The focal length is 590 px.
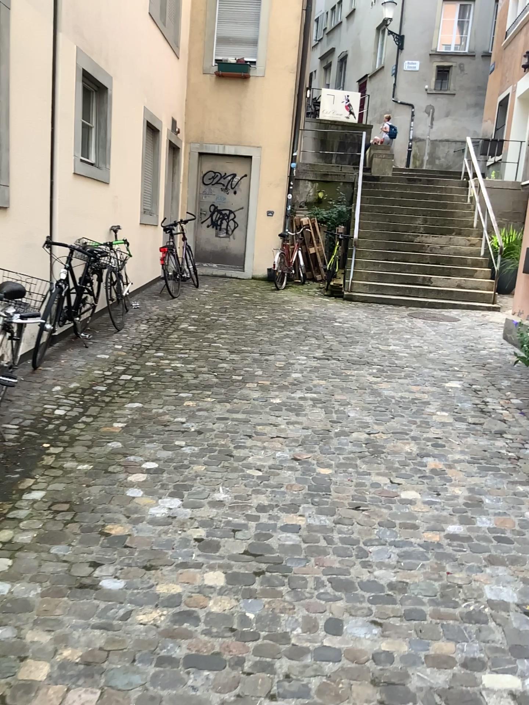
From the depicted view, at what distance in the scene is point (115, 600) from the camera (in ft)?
7.34

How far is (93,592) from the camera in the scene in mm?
2275

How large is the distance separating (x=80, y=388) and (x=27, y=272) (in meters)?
1.14

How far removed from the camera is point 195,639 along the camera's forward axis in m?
2.07

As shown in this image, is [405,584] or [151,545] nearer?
[405,584]

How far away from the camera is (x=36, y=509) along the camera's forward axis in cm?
281

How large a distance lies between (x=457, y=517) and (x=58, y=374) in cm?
320

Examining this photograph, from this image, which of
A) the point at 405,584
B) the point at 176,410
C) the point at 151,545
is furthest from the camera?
the point at 176,410

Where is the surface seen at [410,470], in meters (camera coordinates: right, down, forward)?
(0.86, 0.73, 3.41)

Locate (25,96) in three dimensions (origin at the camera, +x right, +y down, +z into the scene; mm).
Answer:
(-1942, -2022, 4777)

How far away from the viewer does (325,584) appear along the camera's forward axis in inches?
93.9

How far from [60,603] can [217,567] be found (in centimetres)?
62

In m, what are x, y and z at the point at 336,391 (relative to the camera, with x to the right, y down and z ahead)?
(0.59, 0.37, 4.75)

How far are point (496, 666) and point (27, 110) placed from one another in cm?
497

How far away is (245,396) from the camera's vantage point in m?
4.51

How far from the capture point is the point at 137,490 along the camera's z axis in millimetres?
3037

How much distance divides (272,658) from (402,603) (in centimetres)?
59

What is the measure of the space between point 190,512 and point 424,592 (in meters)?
1.13

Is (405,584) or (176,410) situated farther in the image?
(176,410)

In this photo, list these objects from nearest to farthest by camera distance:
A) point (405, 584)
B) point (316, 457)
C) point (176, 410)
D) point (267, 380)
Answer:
point (405, 584)
point (316, 457)
point (176, 410)
point (267, 380)

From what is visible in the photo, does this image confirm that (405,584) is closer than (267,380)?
Yes

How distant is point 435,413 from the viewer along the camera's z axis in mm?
4359

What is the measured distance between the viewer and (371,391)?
4781mm
